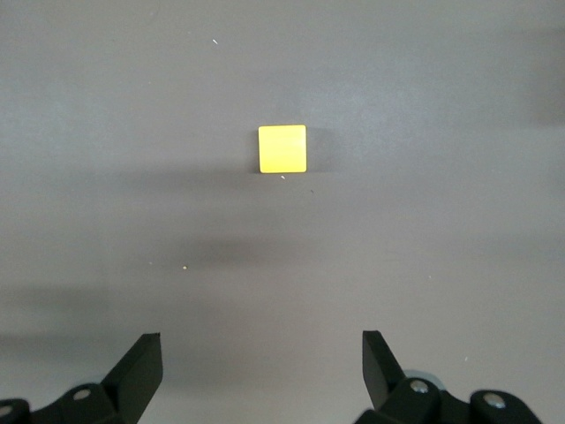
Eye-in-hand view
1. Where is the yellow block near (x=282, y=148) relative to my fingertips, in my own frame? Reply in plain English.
Looks like 0.4 inches right, 4.1 inches up and 8.5 inches forward.
